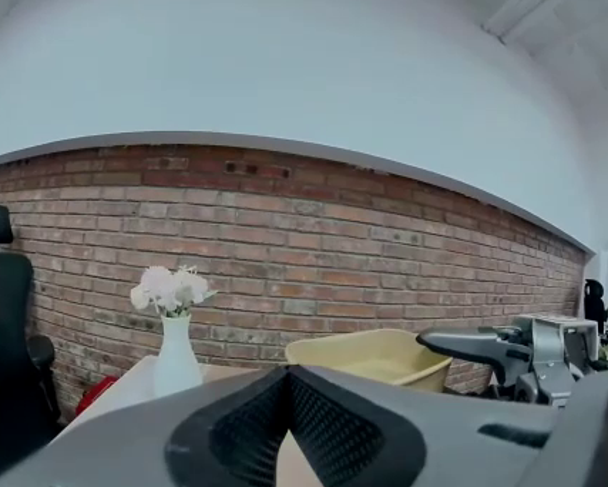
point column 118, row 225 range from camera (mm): 637
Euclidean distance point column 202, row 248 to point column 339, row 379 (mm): 710
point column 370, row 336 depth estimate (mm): 274
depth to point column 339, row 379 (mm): 88
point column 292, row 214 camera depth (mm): 761
